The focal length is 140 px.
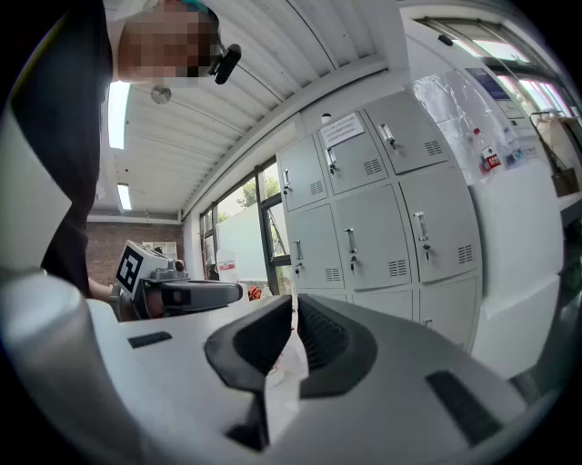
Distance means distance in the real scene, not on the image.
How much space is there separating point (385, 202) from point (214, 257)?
12.000ft

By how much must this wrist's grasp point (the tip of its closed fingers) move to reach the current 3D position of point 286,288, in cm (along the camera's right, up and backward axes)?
(-9.5, -79.0, -174.6)

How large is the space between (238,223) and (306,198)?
2.109 m

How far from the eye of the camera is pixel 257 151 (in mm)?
1836

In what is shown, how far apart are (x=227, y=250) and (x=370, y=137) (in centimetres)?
175.7

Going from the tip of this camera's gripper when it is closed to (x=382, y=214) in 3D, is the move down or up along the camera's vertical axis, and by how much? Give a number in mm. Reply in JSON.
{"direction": "up", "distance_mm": 112}

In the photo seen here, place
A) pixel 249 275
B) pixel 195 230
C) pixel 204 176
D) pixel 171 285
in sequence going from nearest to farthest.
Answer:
pixel 171 285 < pixel 249 275 < pixel 204 176 < pixel 195 230

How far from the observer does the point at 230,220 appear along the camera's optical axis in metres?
2.725

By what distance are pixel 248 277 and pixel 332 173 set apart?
2242mm

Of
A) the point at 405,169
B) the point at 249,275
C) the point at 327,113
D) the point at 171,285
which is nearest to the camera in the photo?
the point at 171,285

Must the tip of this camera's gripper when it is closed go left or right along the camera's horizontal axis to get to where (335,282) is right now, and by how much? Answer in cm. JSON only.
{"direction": "right", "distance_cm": 20.5}

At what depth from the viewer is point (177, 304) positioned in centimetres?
11.8

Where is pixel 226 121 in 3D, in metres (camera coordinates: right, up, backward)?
(-0.911, 1.464, -1.468)

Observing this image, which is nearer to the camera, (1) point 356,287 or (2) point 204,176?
(1) point 356,287

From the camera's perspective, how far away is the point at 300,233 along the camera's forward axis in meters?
0.750

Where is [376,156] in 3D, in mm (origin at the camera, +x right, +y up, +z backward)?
(370, 328, -526)

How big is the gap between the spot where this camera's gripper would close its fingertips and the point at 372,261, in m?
0.546

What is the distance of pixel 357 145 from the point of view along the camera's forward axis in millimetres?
574

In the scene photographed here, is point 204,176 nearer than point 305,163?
No

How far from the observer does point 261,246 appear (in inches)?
83.55

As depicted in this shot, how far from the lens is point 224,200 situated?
3.009 metres

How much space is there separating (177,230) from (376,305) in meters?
5.293

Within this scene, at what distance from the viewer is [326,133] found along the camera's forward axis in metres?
0.672

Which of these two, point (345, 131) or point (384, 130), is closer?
point (384, 130)

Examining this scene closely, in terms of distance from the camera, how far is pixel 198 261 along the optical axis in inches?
134.21

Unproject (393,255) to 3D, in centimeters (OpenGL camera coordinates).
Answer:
(40.1, -10.8, -48.0)

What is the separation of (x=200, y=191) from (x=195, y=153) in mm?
1133
